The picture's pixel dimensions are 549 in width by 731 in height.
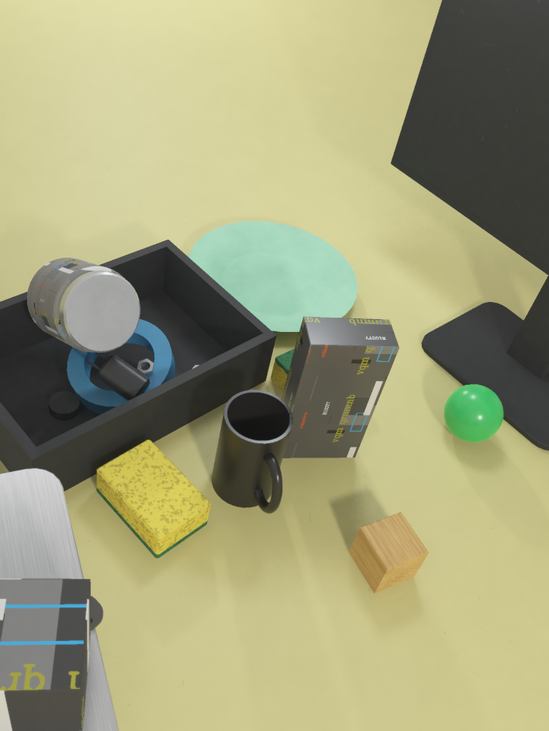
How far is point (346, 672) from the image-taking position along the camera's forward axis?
667mm

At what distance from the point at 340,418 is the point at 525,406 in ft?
0.91

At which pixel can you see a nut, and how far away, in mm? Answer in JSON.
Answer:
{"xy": [144, 363], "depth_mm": 805}

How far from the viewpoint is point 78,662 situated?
41.7 centimetres

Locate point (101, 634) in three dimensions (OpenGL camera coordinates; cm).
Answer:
(-14.9, -23.2, -65.4)

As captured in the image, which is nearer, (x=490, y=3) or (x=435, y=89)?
(x=490, y=3)

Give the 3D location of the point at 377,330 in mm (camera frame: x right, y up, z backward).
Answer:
(99, 33, -727)

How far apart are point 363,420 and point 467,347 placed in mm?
265

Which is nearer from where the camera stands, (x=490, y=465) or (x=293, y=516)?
(x=293, y=516)

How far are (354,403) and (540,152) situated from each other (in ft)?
1.16

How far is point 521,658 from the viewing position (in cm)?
70.5

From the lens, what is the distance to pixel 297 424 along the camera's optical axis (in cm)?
78.1

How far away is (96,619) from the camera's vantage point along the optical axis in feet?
1.67

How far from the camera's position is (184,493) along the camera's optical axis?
2.376 ft

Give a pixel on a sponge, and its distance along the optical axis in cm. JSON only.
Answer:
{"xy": [152, 497], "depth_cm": 71.5}

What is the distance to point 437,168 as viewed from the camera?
0.95 meters

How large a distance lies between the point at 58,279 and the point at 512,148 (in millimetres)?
522

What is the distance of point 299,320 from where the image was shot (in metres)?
0.97

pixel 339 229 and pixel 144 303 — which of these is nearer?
pixel 144 303
